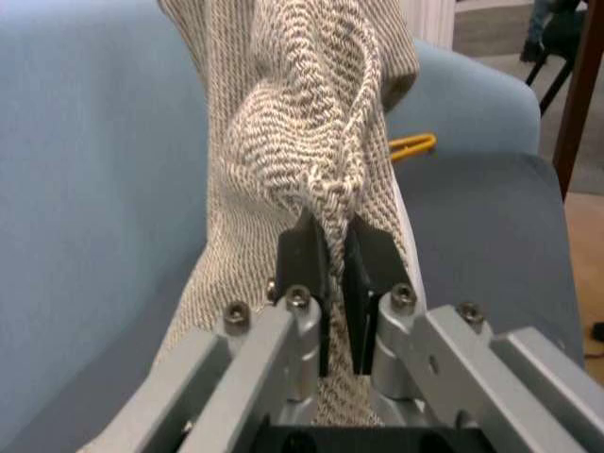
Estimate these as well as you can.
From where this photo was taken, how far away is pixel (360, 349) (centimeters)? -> Approx. 10.3cm
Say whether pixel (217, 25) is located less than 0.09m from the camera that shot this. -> No
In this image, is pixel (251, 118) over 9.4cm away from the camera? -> Yes
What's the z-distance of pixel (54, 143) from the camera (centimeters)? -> Approx. 39.3cm
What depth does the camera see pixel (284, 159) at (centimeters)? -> Approx. 13.3cm
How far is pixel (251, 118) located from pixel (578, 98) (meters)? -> Approx. 1.187m
